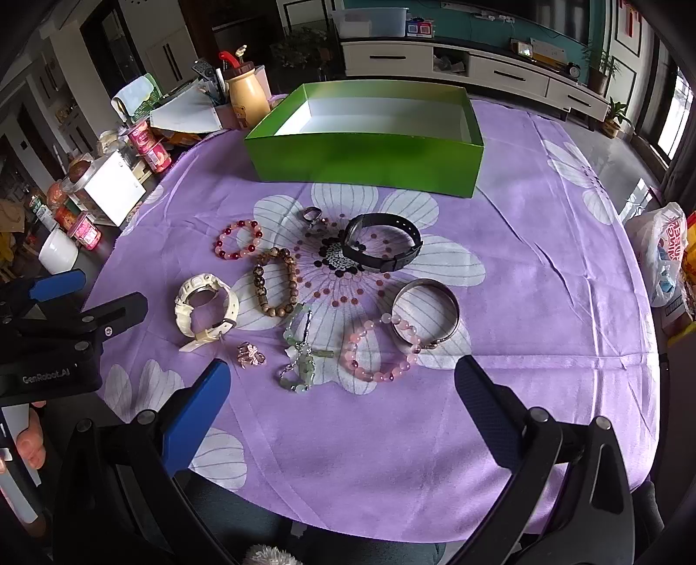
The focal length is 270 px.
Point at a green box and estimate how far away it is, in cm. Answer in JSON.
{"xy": [325, 118], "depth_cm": 41.4}
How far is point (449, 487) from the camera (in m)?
0.141
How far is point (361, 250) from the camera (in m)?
0.260
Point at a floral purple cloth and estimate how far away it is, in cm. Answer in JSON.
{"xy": [535, 257], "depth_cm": 22.8}
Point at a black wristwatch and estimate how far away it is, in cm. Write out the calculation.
Position in the image: (404, 257)
Endpoints: (343, 236), (420, 248)
Size in the image = √((420 − 343)² + (248 − 236)²) = 78 px
True size ≈ 7.0 cm
Distance from the camera = focal length × true size ÷ size in the image = 270 × 7.0 ÷ 78 = 24.2 cm
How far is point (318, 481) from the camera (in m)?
0.158
